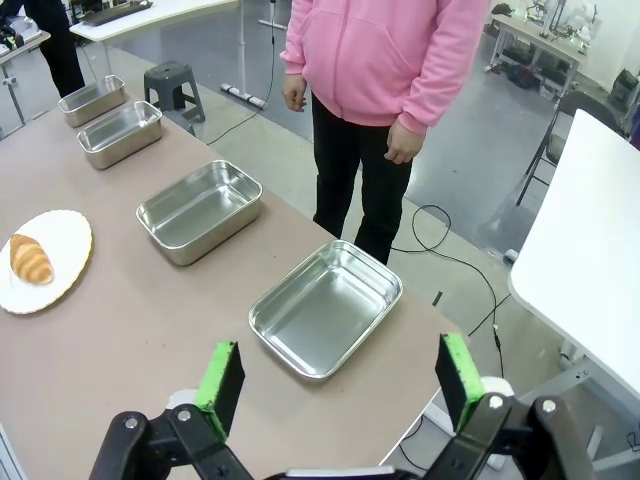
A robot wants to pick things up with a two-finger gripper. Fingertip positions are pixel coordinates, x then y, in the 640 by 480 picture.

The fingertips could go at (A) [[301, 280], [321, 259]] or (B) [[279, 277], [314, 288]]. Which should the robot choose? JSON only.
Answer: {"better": "B", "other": "too_narrow"}

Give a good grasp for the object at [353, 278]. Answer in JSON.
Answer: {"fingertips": [[368, 317], [387, 332]]}

